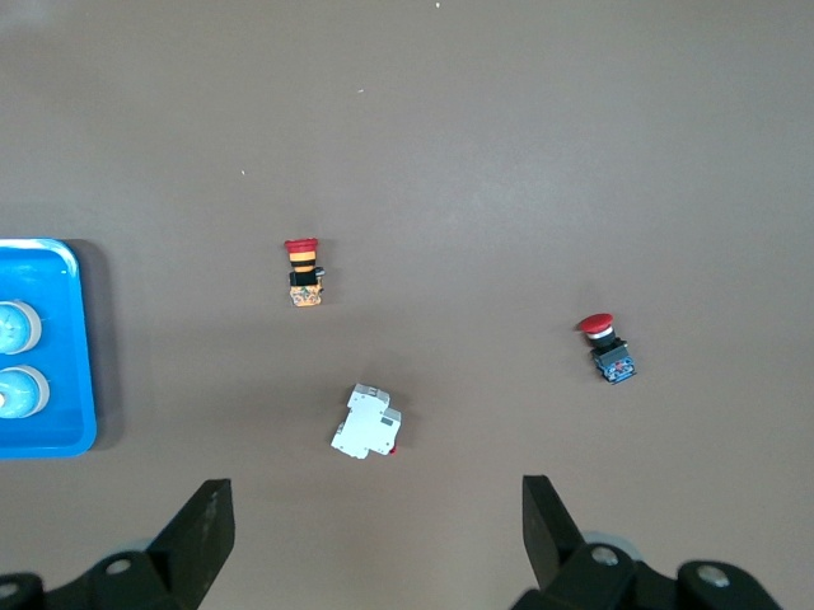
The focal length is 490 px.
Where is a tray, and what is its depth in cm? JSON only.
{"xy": [38, 267], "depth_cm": 59.3}
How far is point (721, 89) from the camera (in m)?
0.553
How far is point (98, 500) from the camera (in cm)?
63.2
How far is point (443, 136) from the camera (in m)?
0.567
